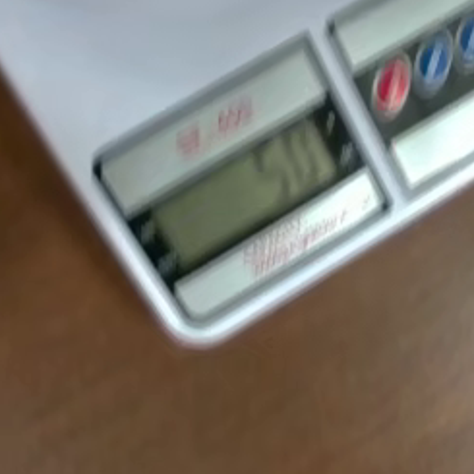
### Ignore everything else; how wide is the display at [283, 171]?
19mm

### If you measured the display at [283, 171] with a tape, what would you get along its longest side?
51mm

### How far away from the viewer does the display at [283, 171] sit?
176mm

